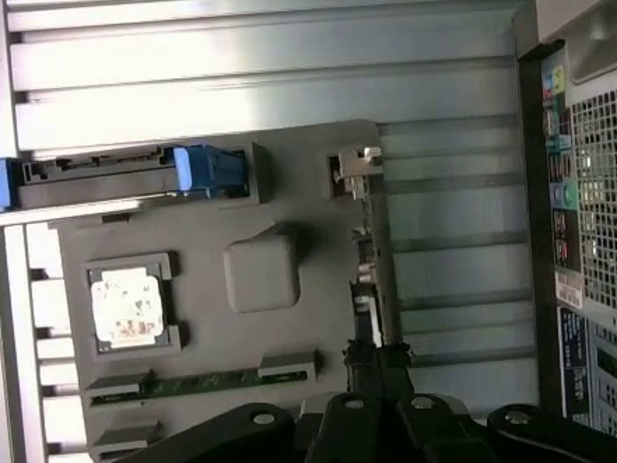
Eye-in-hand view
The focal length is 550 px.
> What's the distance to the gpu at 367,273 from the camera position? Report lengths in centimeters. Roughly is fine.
Somewhere near 30 cm.
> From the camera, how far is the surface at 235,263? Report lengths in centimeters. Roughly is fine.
The depth is 23 cm.
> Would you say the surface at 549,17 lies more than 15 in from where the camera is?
No.
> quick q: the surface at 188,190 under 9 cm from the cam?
No.
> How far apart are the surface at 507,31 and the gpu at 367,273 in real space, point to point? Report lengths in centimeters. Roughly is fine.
19 cm or so.
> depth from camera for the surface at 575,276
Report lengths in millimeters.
About 320 mm.
